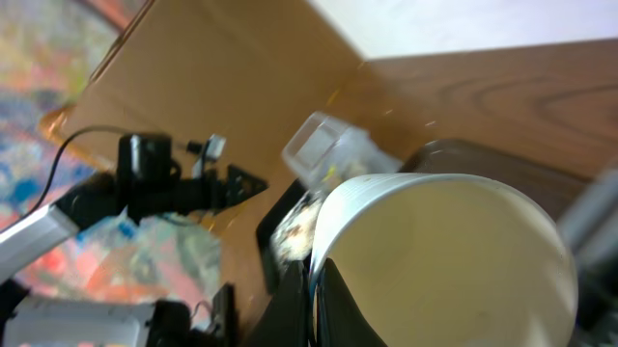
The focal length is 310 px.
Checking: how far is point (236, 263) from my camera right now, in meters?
0.863 meters.
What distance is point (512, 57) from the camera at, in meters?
0.499 meters.
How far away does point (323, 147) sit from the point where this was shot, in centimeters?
79.3 centimeters.
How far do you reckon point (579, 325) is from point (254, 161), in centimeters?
95.0 centimeters.
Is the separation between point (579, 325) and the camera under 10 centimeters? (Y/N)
N.
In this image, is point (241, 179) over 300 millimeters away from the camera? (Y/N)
Y.
